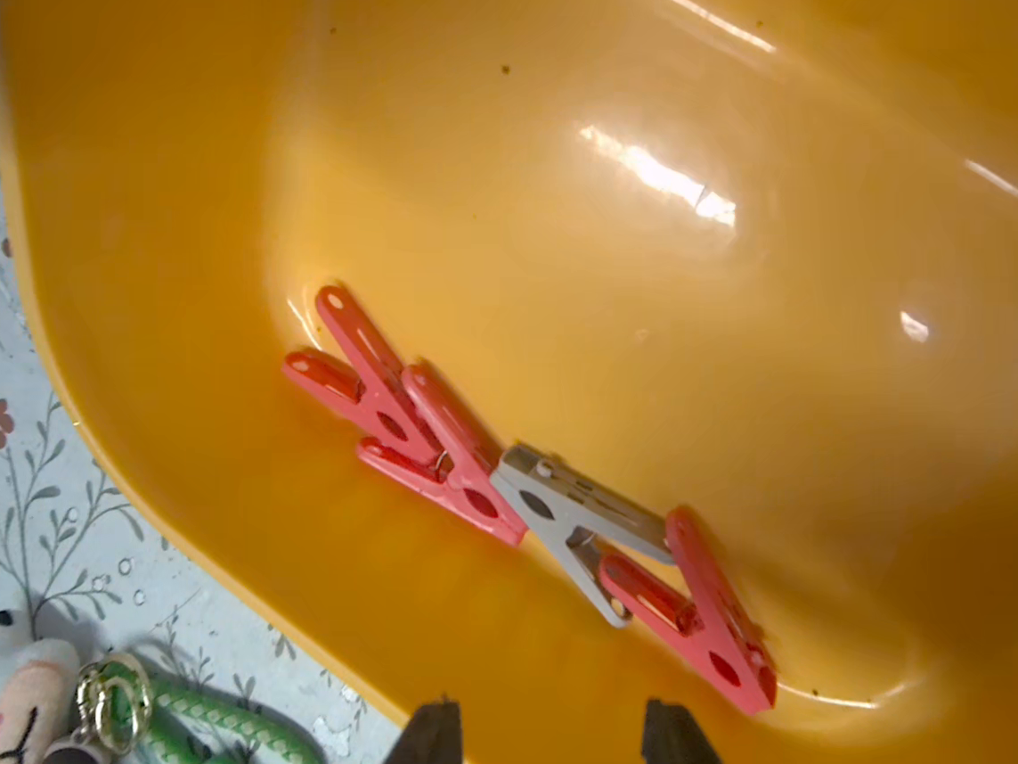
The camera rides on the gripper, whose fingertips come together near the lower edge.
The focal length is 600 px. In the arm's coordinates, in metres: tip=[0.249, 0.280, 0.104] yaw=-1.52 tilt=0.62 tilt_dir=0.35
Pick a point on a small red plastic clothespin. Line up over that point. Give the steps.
Small red plastic clothespin: at (363, 392)
Spot straight below the gripper: (608, 627)
Error right in the picture ≈ -0.072 m
Error up in the picture ≈ 0.063 m
Picture right, in the arm's axes = (cos(yaw), sin(yaw)) = (cos(-1.52), sin(-1.52)) = (0.051, -0.999)
Picture up, in the arm's axes = (-sin(yaw), cos(yaw)) = (0.999, 0.051)
Move = error right · picture right + error up · picture up = -0.072 · (0.051, -0.999) + 0.063 · (0.999, 0.051) = (0.059, 0.075) m
Target = tip + move = (0.249, 0.280) + (0.059, 0.075) = (0.308, 0.355) m
Distance to move = √(0.059² + 0.075²) = 0.095 m
Lined up before the move (within 0.02 m)? 0.095 ≥ 0.02, so no
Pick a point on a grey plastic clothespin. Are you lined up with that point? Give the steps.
Grey plastic clothespin: at (571, 511)
Spot straight below the gripper: (608, 627)
Error right in the picture ≈ -0.008 m
Error up in the picture ≈ 0.031 m
Picture right, in the arm's axes = (cos(yaw), sin(yaw)) = (cos(-1.52), sin(-1.52)) = (0.051, -0.999)
Picture up, in the arm's axes = (-sin(yaw), cos(yaw)) = (0.999, 0.051)
Move = error right · picture right + error up · picture up = -0.008 · (0.051, -0.999) + 0.031 · (0.999, 0.051) = (0.031, 0.010) m
Target = tip + move = (0.249, 0.280) + (0.031, 0.010) = (0.280, 0.290) m
Distance to move = √(0.031² + 0.010²) = 0.033 m
Lined up (within 0.02 m)? 0.033 ≥ 0.02, so no
